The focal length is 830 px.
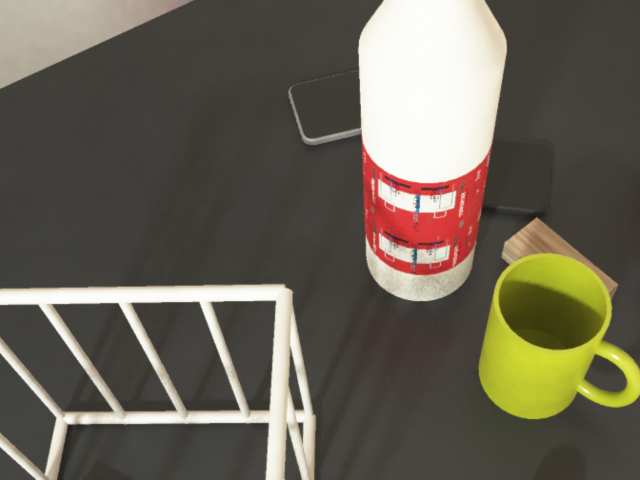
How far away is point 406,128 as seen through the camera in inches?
19.66

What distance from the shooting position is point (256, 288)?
460mm

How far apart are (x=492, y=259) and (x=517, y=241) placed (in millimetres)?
29

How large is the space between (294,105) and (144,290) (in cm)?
36.1

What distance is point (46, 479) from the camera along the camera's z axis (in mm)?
585

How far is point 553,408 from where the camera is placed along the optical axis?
0.593m

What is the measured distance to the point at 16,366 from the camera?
1.786 ft

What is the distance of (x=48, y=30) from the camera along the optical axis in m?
1.882

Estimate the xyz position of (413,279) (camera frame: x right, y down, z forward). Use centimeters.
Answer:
(7.2, 3.0, 64.0)

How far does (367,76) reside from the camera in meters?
0.493

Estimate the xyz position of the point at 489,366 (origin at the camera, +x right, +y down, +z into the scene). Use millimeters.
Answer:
(120, 89, 589)

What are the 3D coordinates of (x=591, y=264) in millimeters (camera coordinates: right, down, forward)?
(212, 19, 648)

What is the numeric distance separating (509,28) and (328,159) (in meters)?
0.242

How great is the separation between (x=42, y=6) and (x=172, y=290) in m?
1.667

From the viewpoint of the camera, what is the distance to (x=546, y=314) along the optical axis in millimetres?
619

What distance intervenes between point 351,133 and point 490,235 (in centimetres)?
16.1

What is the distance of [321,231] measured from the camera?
71.0 centimetres
